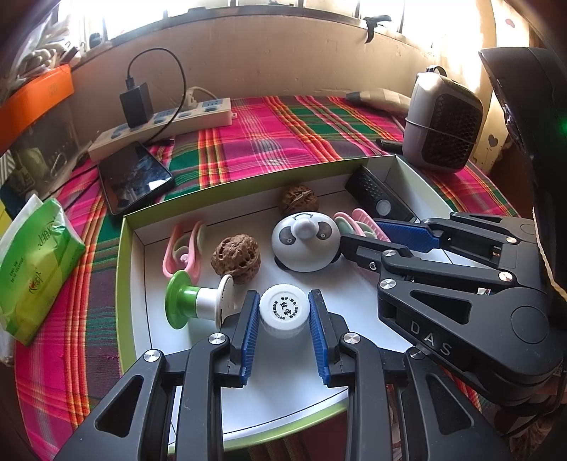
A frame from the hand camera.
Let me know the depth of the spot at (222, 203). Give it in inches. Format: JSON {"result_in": 5.9}
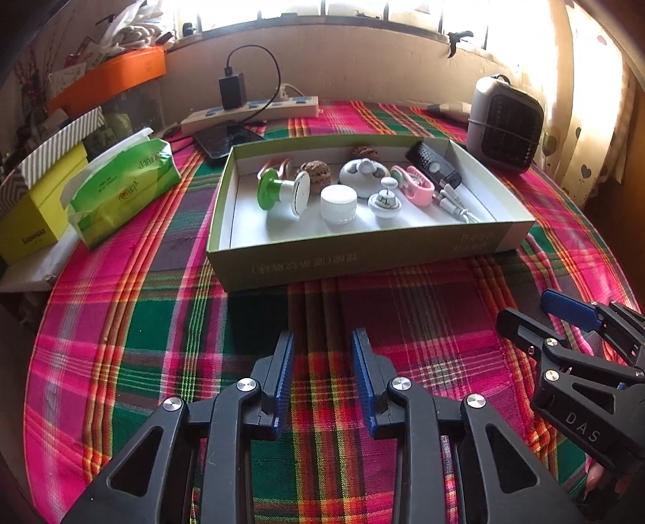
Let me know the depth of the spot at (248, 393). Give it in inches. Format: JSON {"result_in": 2.9}
